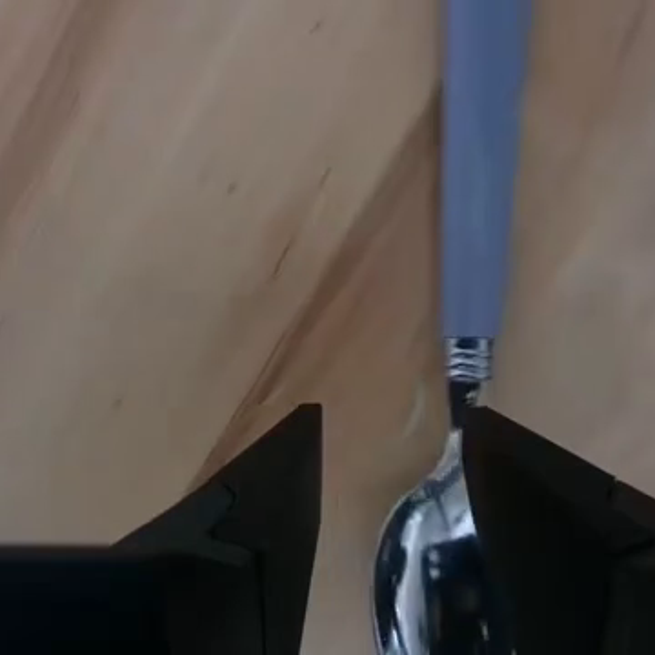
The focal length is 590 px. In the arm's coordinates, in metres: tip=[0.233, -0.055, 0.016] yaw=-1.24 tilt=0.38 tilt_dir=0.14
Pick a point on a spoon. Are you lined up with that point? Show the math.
Spoon: pixel (437, 608)
Spot straight below the gripper: (379, 417)
Offset right in the picture ≈ 0.011 m
Offset up in the picture ≈ -0.040 m
Picture right, in the arm's axes = (cos(yaw), sin(yaw)) = (cos(-1.24), sin(-1.24)) = (0.325, -0.946)
Picture up, in the arm's axes = (-sin(yaw), cos(yaw)) = (0.946, 0.325)
Move = offset right · picture right + offset up · picture up = 0.011 · (0.325, -0.946) + (-0.040) · (0.946, 0.325) = (-0.034, -0.023) m
Goal = tip + move = (0.233, -0.055) + (-0.034, -0.023) = (0.199, -0.078) m
Length of the move = √((-0.034)² + (-0.023)²) = 0.041 m
Lined up (within 0.02 m)? 0.041 ≥ 0.02, so no
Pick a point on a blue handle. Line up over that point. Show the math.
Blue handle: pixel (477, 270)
Spot straight below the gripper: (379, 417)
Offset right in the picture ≈ 0.019 m
Offset up in the picture ≈ 0.033 m
Picture right, in the arm's axes = (cos(yaw), sin(yaw)) = (cos(-1.24), sin(-1.24)) = (0.325, -0.946)
Picture up, in the arm's axes = (-sin(yaw), cos(yaw)) = (0.946, 0.325)
Move = offset right · picture right + offset up · picture up = 0.019 · (0.325, -0.946) + 0.033 · (0.946, 0.325) = (0.037, -0.007) m
Goal = tip + move = (0.233, -0.055) + (0.037, -0.007) = (0.270, -0.062) m
Length of the move = √(0.037² + (-0.007)²) = 0.038 m
Lined up before moving (within 0.02 m)? 0.038 ≥ 0.02, so no
